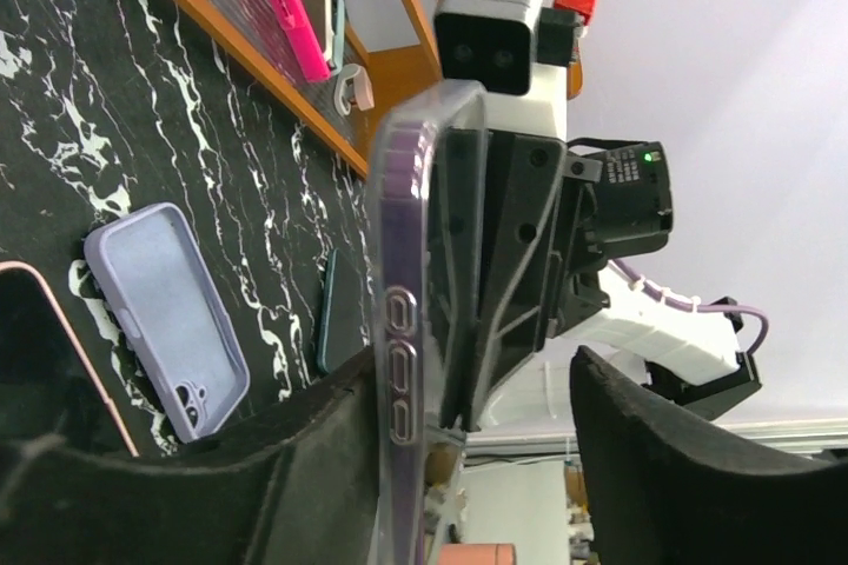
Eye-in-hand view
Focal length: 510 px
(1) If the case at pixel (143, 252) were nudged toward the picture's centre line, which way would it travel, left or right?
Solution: Right.
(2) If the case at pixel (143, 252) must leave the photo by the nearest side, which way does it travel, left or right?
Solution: Left.
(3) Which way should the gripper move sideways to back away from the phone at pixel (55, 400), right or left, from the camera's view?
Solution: Right.
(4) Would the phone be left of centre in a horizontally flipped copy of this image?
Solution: No.
